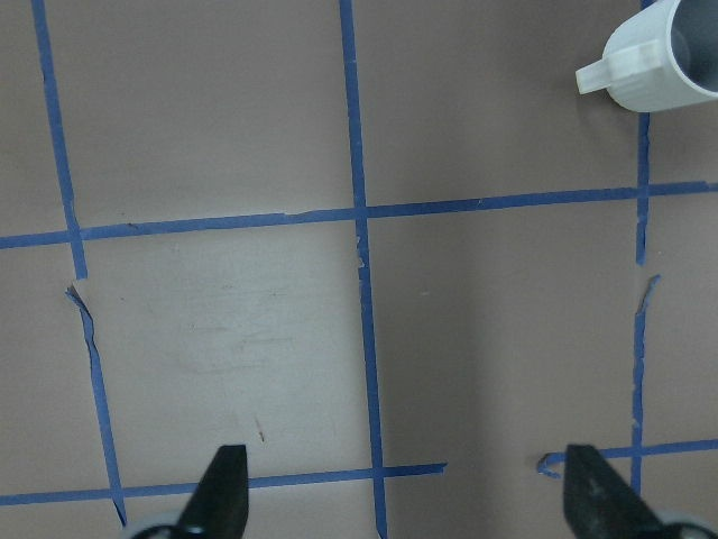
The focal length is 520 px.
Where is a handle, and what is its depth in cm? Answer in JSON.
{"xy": [640, 58], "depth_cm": 34.3}
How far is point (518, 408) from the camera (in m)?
0.473
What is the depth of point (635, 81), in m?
0.358
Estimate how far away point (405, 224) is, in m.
0.442
